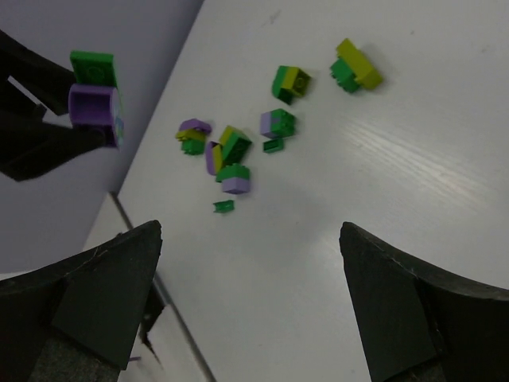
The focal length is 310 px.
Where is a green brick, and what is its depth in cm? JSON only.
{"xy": [94, 68], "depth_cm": 24.6}
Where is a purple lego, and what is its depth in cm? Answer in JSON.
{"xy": [235, 186], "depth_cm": 47.3}
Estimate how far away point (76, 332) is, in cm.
8.3
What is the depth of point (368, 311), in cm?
10.9
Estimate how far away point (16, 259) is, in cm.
78.9
